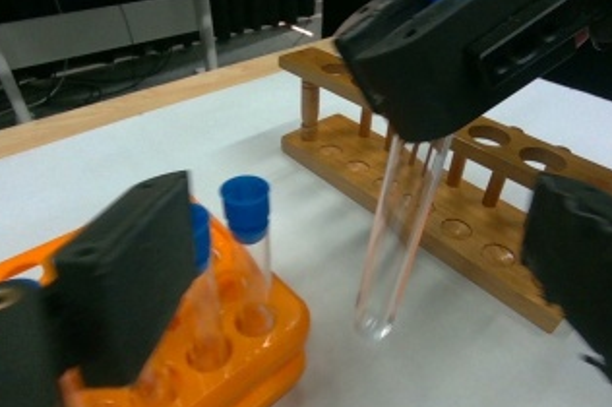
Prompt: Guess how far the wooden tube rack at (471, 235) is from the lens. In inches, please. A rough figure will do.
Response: Looks like 11 inches.

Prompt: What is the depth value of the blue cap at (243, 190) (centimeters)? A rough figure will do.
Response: It's 14 centimeters away.

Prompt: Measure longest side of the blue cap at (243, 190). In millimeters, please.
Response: close to 22 millimeters

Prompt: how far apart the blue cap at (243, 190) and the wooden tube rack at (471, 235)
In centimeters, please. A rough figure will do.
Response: ~18 centimeters

